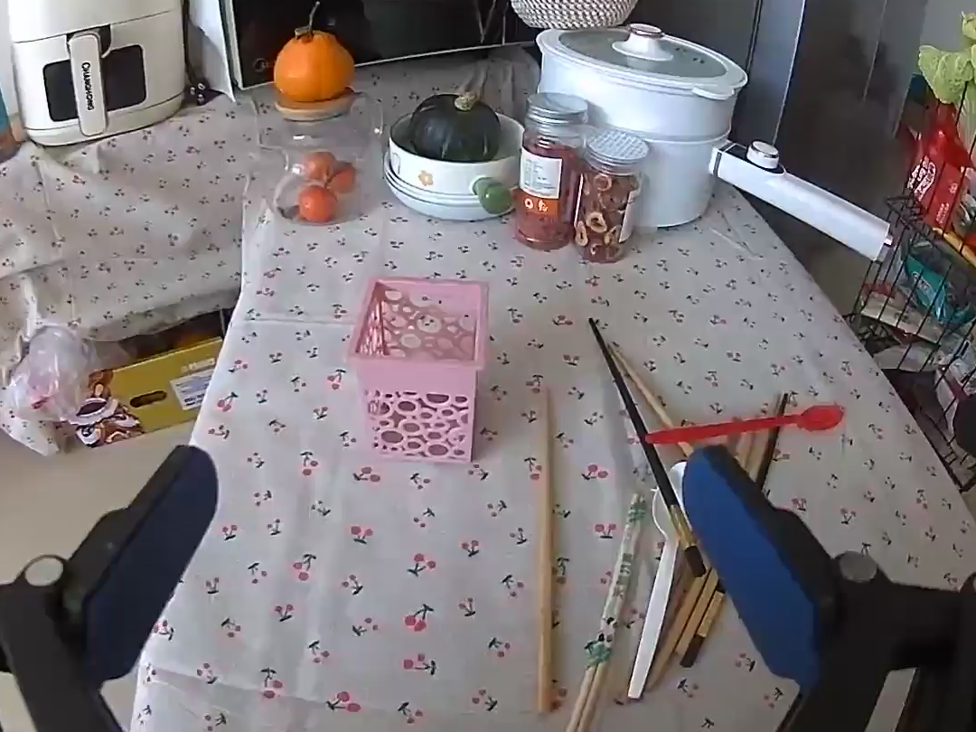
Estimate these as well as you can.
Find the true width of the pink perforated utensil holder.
approx. 7.0 cm

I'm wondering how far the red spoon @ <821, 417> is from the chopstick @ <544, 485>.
approx. 24.2 cm

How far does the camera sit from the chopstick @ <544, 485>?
approx. 34.1 cm

